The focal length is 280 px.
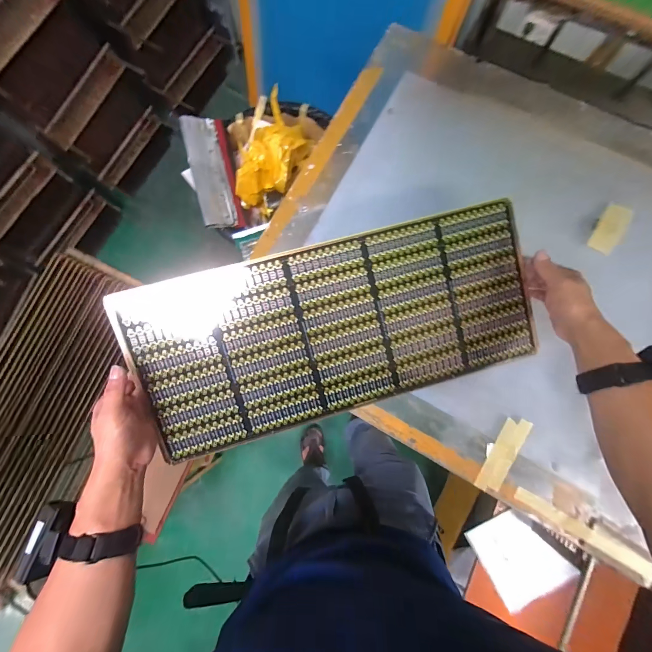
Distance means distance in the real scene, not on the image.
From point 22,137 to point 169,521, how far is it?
159.3 cm

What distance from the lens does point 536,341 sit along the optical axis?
0.46 metres

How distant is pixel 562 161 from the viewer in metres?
0.51

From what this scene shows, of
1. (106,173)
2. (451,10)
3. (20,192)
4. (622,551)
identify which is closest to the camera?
(622,551)

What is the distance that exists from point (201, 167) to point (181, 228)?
1.02 metres

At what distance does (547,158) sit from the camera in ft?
1.72

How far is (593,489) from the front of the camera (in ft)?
1.43

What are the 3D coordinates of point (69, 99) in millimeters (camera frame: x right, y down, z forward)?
(-966, -853, 1046)

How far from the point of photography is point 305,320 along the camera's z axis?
1.358ft

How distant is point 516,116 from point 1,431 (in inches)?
48.00

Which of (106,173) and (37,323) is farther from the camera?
(106,173)

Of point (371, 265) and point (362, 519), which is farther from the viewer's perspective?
point (362, 519)

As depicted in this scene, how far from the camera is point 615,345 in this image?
0.33 meters

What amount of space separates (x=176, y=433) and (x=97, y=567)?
0.15 m

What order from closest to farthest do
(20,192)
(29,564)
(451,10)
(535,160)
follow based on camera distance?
1. (29,564)
2. (535,160)
3. (451,10)
4. (20,192)

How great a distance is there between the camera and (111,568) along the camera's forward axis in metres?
0.31

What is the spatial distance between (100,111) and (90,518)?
1.54 metres

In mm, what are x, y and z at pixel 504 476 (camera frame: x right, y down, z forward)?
(281, 238, 438)

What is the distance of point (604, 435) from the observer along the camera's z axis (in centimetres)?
31.7

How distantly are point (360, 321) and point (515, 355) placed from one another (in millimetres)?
265

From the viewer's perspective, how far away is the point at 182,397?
0.40m

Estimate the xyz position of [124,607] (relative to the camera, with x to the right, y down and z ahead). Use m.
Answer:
(-0.227, 0.317, 0.313)

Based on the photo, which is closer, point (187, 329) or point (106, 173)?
point (187, 329)
